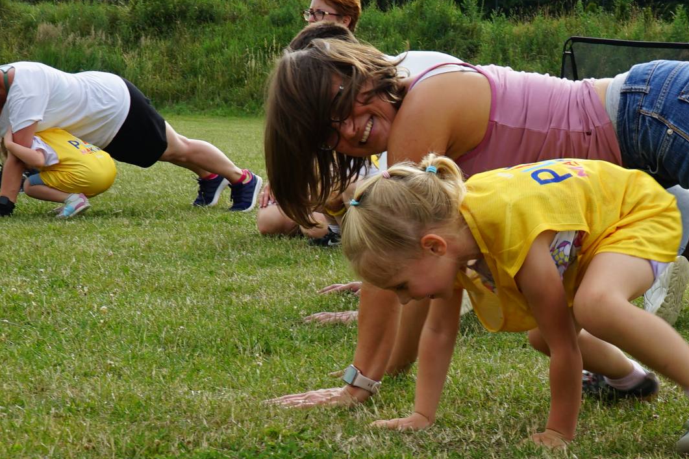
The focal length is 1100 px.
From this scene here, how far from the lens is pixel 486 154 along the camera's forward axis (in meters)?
3.37

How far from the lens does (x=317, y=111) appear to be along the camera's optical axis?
3.17m

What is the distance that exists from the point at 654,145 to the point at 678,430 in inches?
32.7

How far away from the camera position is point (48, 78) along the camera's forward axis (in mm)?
8110

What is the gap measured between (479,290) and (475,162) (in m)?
0.52

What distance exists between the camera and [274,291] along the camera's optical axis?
526cm

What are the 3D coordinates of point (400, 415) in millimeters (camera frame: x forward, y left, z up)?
(3285, -167, -560)

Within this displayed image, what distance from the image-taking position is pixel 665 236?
297cm

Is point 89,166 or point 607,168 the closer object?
point 607,168

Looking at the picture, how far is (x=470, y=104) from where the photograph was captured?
10.7ft

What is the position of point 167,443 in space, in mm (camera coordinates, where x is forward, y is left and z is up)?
(2913, 458, -559)

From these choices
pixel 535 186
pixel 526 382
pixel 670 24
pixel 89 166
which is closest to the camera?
pixel 535 186

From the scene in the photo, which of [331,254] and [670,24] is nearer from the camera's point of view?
[331,254]

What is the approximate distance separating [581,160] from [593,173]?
0.39 ft

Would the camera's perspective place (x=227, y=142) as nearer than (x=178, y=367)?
No

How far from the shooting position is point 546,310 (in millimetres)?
2836

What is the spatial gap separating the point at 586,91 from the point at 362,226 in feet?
3.07

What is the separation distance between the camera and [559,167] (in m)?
3.00

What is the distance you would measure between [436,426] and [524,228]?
27.0 inches

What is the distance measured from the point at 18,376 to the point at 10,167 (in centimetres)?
464

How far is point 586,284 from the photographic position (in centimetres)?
282

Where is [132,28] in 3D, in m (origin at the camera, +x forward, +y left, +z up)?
(23.27, 4.29, 4.10)

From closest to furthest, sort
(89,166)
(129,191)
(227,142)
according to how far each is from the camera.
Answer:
(89,166)
(129,191)
(227,142)
